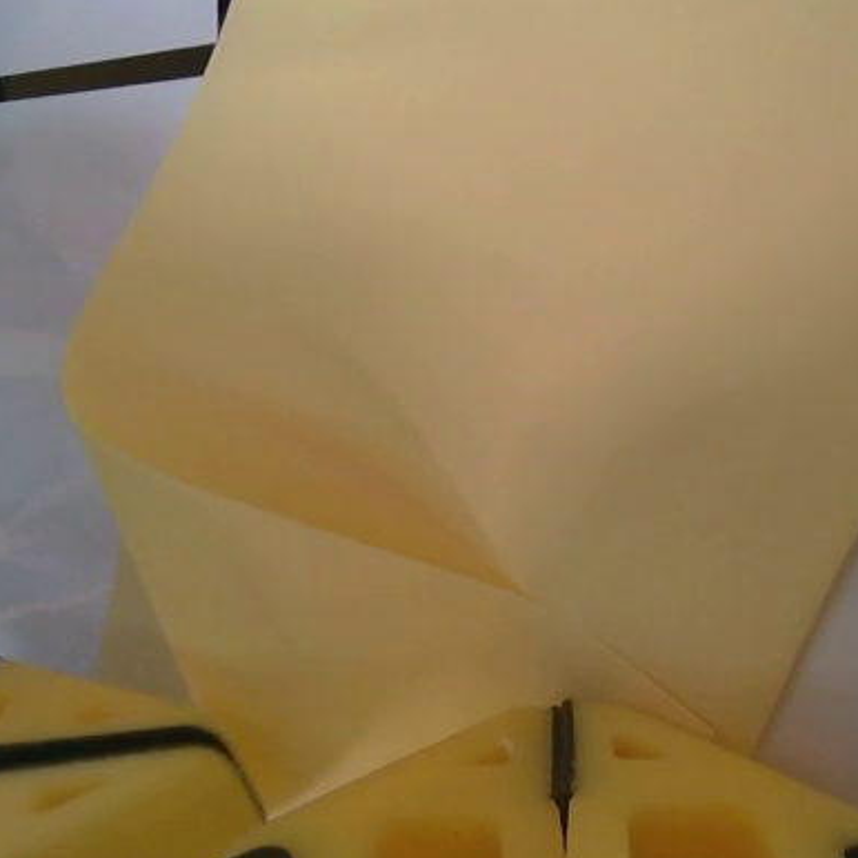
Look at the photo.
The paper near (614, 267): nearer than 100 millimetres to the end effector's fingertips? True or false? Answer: true
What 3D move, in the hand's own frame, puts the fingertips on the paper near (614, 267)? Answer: right: 5 millimetres / up: 48 millimetres / forward: 18 millimetres
